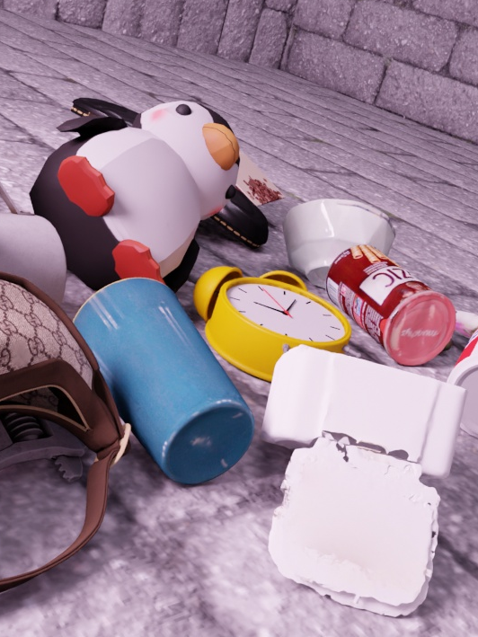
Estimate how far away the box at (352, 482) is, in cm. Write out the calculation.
Edge pixels: (381, 364), (336, 602)
Real size across the line of sight ≈ 13.6 cm
Size in the image = √((381 − 336)² + (602 − 364)²) = 242 px
Focal length ≈ 820 px
Depth = focal length × real size / size in the image = 820 × 13.6 / 242 = 46.1 cm
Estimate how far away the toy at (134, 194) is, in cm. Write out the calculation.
Edge pixels: (29, 194), (234, 194)
Real size across the line of sight ≈ 17.2 cm
Size in the image = 234 − 29 = 205 px
Depth = focal length × real size / size in the image = 820 × 17.2 / 205 = 68.8 cm
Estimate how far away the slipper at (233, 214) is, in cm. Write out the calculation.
Edge pixels: (86, 97), (266, 243)
Real size across the line of sight ≈ 26.2 cm
Size in the image = √((266 − 86)² + (243 − 97)²) = 232 px
Depth = focal length × real size / size in the image = 820 × 26.2 / 232 = 92.6 cm
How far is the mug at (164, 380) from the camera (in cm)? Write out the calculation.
Edge pixels: (104, 286), (224, 472)
Real size across the line of sight ≈ 13.2 cm
Size in the image = √((224 − 104)² + (472 − 286)²) = 221 px
Depth = focal length × real size / size in the image = 820 × 13.2 / 221 = 49.0 cm
